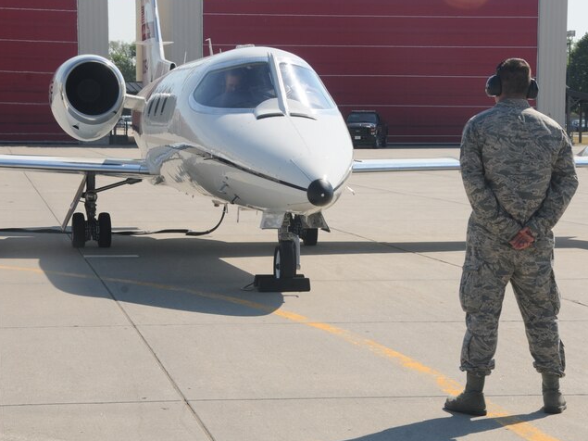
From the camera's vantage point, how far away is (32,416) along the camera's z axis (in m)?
5.66

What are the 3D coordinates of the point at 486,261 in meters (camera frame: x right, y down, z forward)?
(1.09, 0.23, 5.74)

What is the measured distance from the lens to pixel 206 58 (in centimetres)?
1262

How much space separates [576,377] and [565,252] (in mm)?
6634

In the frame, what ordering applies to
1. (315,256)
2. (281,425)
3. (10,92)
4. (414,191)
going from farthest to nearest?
(10,92) > (414,191) > (315,256) > (281,425)

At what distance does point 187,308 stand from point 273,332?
123 centimetres

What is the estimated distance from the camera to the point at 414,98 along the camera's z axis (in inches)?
2059

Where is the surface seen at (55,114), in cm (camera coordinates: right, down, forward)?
(-333, -148, 1436)

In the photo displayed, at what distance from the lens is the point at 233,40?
1974 inches

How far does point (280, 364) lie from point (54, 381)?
4.85 ft

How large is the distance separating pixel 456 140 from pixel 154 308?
153 ft

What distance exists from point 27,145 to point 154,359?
43.2 m

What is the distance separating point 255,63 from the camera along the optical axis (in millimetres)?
11155

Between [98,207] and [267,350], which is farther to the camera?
[98,207]

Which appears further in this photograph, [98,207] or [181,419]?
[98,207]

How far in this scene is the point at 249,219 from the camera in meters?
17.4

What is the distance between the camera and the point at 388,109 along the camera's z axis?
52471 mm

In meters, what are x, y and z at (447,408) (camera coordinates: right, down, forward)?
(0.88, 1.07, 5.84)

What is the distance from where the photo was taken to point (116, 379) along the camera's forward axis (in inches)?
255

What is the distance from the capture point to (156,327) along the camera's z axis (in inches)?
319

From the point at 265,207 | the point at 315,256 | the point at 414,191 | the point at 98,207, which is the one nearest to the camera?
the point at 265,207

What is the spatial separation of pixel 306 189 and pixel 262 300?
1.15 m
